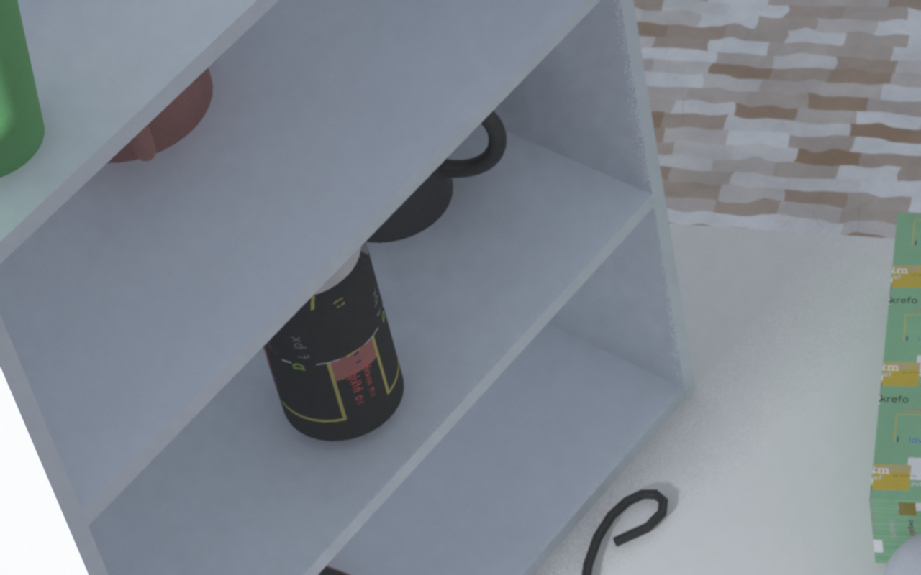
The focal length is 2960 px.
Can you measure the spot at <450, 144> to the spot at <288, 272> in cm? 11
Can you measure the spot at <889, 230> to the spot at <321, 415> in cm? 163
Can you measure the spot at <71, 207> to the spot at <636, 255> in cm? 36
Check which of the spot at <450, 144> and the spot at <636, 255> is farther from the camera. spot at <636, 255>
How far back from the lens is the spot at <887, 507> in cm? 159
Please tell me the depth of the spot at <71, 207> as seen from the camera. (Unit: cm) 143
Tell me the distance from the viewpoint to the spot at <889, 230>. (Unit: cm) 304
